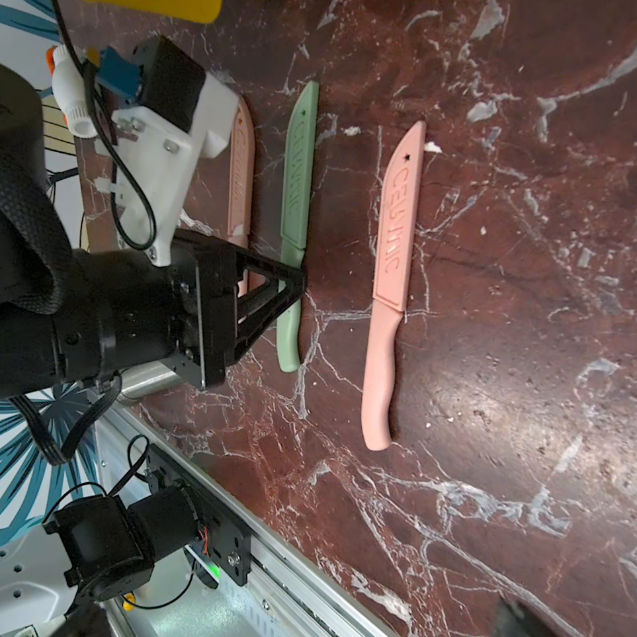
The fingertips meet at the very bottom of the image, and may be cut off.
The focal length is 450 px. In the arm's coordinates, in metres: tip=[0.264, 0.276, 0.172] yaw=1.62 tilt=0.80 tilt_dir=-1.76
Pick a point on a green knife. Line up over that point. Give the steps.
Green knife: at (298, 158)
Going straight down, the gripper lands at: (556, 411)
Gap right in the picture ≈ -0.160 m
Gap up in the picture ≈ 0.113 m
Picture right, in the arm's axes = (cos(yaw), sin(yaw)) = (cos(1.62), sin(1.62)) = (-0.049, 0.999)
Picture up, in the arm's axes = (-sin(yaw), cos(yaw)) = (-0.999, -0.049)
Move = gap right × picture right + gap up × picture up = -0.160 × (-0.049, 0.999) + 0.113 × (-0.999, -0.049) = (-0.105, -0.165) m
Goal = tip + move = (0.264, 0.276) + (-0.105, -0.165) = (0.159, 0.111) m
Length of the move = √((-0.105)² + (-0.165)²) = 0.196 m
Lined up already (within 0.02 m)? 0.196 ≥ 0.02, so no
